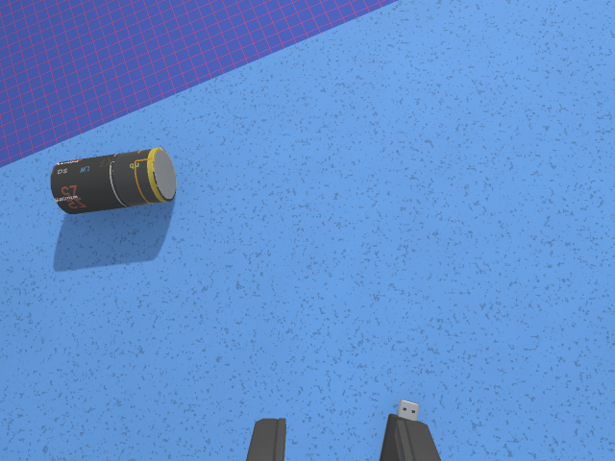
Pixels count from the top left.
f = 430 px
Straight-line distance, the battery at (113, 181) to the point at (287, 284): 3.6in.
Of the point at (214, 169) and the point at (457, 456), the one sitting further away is the point at (214, 169).
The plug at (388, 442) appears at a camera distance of 6.9in.
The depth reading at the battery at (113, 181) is 7.6in.
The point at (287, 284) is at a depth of 7.9in.
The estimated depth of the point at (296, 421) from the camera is 7.4in.
